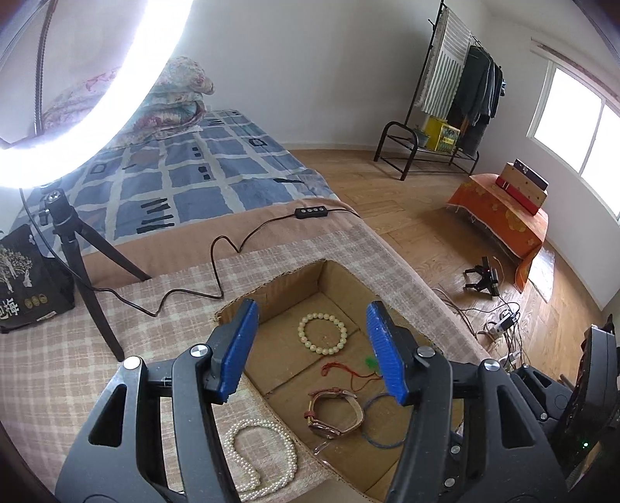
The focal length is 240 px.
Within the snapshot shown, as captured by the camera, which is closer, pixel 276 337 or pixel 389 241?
pixel 276 337

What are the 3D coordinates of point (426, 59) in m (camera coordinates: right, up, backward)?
(0.801, 1.286, -1.136)

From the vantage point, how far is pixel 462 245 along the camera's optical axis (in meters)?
1.151

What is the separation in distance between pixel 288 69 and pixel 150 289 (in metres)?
1.454

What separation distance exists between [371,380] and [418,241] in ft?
3.130

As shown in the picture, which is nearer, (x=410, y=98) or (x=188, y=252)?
(x=188, y=252)

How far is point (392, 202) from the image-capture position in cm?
130.4

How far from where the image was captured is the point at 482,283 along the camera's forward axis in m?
0.845

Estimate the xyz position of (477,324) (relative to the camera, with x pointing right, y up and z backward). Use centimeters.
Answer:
(67.1, -32.1, -74.9)

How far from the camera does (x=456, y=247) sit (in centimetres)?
111.4

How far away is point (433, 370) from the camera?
0.063m

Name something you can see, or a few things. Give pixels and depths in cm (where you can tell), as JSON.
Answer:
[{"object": "black bag", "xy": [26, 281]}, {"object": "pearl necklace", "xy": [263, 460]}, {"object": "box", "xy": [279, 281], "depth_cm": 26.9}, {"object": "ring light tripod", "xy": [69, 248]}]

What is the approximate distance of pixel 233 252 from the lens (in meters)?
0.363

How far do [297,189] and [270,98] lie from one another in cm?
106.5

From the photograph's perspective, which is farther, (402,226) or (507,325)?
(402,226)

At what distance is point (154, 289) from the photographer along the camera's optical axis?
0.276 meters

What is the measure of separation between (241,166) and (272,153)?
16.1cm

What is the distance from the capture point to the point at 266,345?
25.8 centimetres
